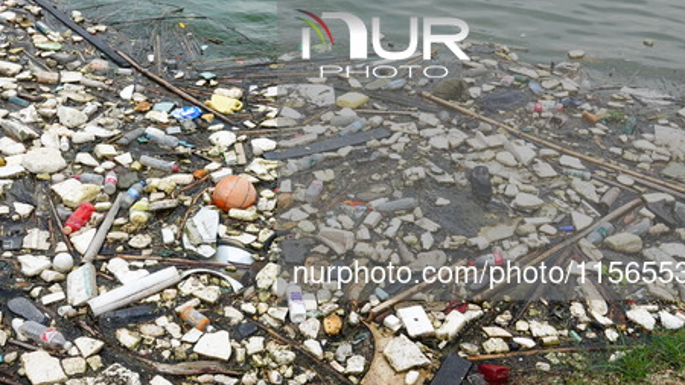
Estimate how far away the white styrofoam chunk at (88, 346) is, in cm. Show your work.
Edges: (73, 342), (104, 342)
Physical span ~ 15.7 cm
Span in pixels = 104 - 73 = 31 px
Focal length ~ 620 px
Depth = focal length * physical span / span in pixels = 620 * 15.7 / 31 = 314.0 cm
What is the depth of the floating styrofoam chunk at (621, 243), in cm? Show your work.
Edges: (604, 243), (643, 243)
Physical span ~ 24.2 cm
Span in pixels = 643 - 604 = 39 px
Depth = focal length * physical span / span in pixels = 620 * 24.2 / 39 = 384.7 cm
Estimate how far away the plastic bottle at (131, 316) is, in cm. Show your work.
Edges: (99, 322), (157, 309)
Physical span ~ 32.4 cm
Span in pixels = sqrt((157 - 99)**2 + (322 - 309)**2) = 59 px
Depth = focal length * physical span / span in pixels = 620 * 32.4 / 59 = 340.5 cm
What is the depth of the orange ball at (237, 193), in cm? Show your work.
Edges: (211, 194), (257, 195)
Physical span ~ 31.9 cm
Span in pixels = sqrt((257 - 211)**2 + (195 - 194)**2) = 46 px
Depth = focal length * physical span / span in pixels = 620 * 31.9 / 46 = 430.0 cm
